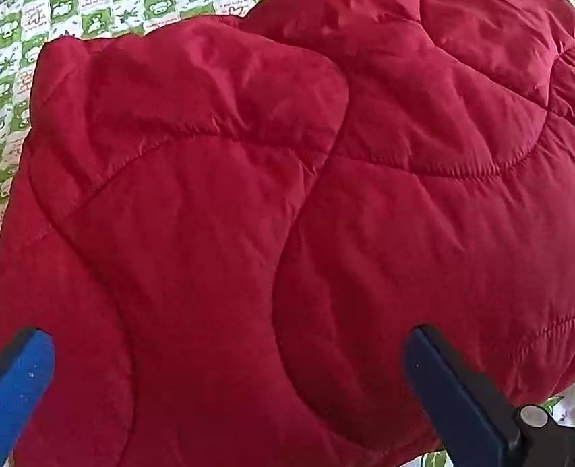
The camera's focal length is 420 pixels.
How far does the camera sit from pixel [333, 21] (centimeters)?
Pixel [333, 21] sits about 23.9 centimeters away.
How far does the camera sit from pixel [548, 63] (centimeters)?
Pixel [548, 63] sits about 20.4 centimeters away.
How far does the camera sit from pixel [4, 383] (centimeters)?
Pixel [4, 383] sits about 7.6 centimeters away.
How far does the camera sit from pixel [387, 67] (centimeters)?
Pixel [387, 67] sits about 20.6 centimeters away.
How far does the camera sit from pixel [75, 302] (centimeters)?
Pixel [75, 302] sits about 16.8 centimeters away.
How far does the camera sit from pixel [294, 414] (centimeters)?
Pixel [294, 414] sits about 14.6 centimeters away.
